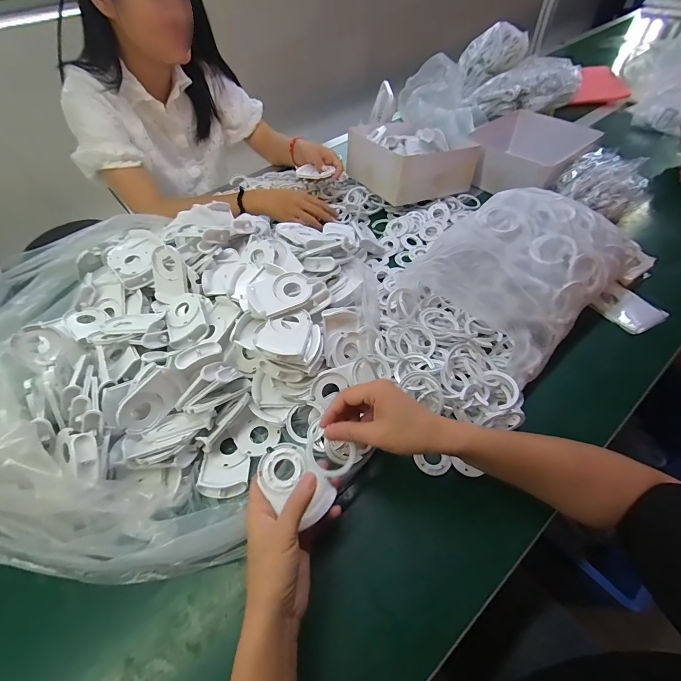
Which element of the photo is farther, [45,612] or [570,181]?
[570,181]

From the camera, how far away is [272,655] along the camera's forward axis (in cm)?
24.8

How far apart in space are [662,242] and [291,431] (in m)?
0.687

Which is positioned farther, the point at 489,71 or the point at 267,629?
the point at 489,71

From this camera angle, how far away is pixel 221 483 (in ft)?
1.288

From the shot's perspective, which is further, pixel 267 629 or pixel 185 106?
pixel 185 106

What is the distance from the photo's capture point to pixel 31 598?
0.343m

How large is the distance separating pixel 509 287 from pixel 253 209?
0.504 meters

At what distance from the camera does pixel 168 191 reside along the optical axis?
0.800 m

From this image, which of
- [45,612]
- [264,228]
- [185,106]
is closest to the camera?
[45,612]

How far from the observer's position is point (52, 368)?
1.273 ft

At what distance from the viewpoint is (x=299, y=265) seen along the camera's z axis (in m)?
0.503

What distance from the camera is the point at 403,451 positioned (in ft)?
1.076

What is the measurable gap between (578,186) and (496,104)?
1.385 feet

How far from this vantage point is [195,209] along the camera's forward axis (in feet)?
1.815

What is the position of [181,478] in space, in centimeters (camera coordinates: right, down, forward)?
(-19.0, 16.5, 40.0)

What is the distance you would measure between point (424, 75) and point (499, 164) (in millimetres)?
353

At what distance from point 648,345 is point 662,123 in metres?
0.793

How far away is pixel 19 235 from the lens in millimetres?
1285

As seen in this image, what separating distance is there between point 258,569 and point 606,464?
0.334 m

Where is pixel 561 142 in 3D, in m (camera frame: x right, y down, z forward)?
(0.470, -0.421, 0.711)

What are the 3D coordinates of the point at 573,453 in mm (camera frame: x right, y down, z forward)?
(229, 111, 328)

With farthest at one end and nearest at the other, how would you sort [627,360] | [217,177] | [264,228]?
1. [217,177]
2. [264,228]
3. [627,360]
